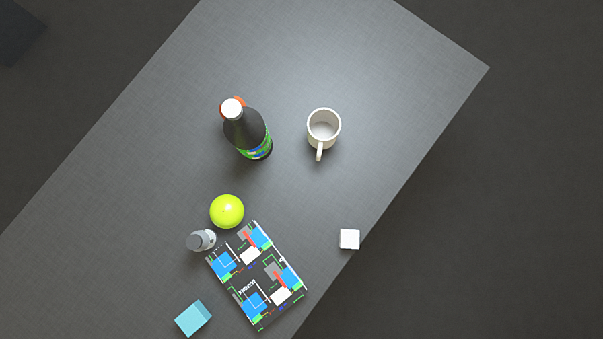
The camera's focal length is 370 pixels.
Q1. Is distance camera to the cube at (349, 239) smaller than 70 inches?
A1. Yep.

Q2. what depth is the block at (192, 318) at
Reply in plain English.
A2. Close to 30.5 inches.

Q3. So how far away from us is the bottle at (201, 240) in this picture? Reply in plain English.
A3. The camera is 28.8 inches from the bottle at (201, 240).

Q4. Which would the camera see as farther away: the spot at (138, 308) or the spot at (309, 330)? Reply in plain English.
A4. It would be the spot at (309, 330).

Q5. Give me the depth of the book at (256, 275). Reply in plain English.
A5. Maybe 31.3 inches.

